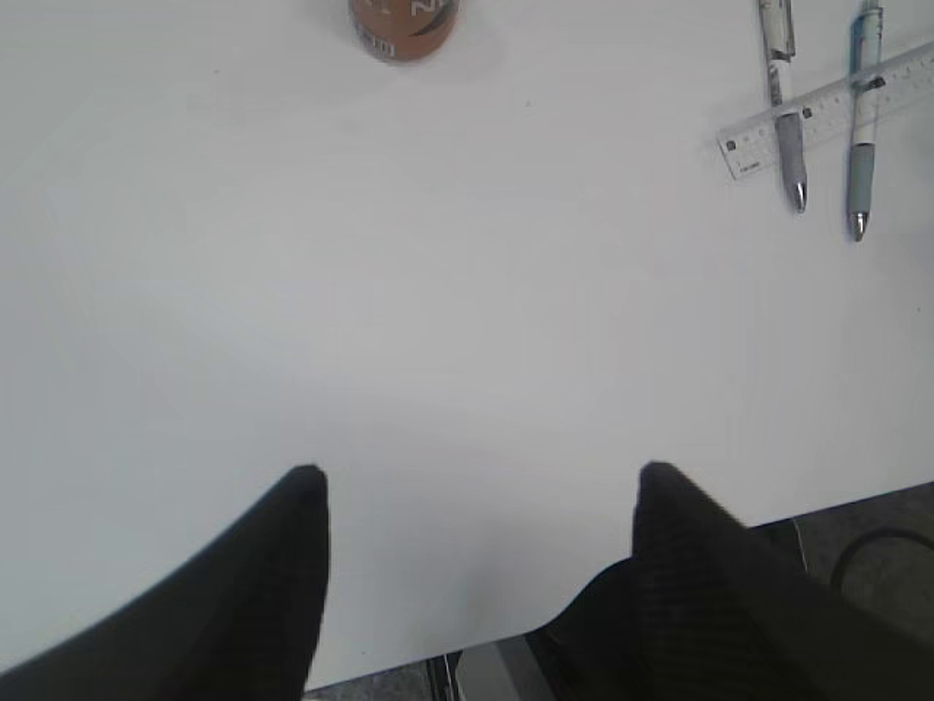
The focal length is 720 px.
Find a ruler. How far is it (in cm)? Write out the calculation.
Pixel: (902, 79)
Edge pixels: (823, 88), (842, 133)
Size in the image = sqrt((842 - 823)^2 + (133 - 88)^2) = 49 px
Physical size ≈ 2.9 cm
Distance = focal length * physical size / size in the image = 720 * 2.9 / 49 = 42.6 cm
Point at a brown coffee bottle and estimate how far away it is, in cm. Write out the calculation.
Pixel: (400, 29)
Edge pixels: (356, 30), (450, 30)
Size in the image = 450 - 356 = 94 px
Physical size ≈ 4.8 cm
Distance = focal length * physical size / size in the image = 720 * 4.8 / 94 = 36.8 cm
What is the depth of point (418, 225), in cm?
39.1
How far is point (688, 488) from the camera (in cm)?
10.7
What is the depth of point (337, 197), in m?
0.387
